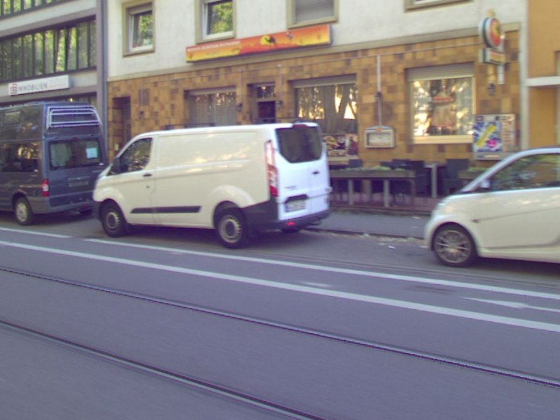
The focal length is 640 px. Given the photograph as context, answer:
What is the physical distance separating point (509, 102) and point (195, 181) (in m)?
8.00

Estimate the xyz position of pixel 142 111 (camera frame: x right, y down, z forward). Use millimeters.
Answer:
(-4776, -3314, 21777)

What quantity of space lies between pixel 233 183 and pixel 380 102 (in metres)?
7.48

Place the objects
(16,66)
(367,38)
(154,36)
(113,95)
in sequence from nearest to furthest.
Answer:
1. (367,38)
2. (113,95)
3. (154,36)
4. (16,66)

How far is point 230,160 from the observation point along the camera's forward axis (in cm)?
1037

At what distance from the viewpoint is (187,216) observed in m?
11.1

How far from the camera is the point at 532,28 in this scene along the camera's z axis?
1446cm

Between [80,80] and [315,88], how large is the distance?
10.5 metres

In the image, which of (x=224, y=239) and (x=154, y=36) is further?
(x=154, y=36)

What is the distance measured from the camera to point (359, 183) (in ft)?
47.3

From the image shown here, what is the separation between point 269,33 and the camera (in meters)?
18.2

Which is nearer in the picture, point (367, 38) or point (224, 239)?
point (224, 239)

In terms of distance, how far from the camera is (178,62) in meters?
20.7

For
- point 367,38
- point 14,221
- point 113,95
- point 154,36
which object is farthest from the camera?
point 154,36

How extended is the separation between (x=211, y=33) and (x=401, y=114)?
712 cm

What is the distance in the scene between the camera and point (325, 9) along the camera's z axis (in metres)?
17.6

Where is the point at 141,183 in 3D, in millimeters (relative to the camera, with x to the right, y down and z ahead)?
(-2528, -461, 11528)

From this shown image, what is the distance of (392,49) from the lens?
643 inches

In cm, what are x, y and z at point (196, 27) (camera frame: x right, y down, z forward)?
(-268, -572, 2020)

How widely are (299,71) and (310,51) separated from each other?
631 mm

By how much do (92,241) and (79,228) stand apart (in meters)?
2.22

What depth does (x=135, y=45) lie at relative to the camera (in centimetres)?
2241

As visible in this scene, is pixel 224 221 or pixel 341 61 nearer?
pixel 224 221
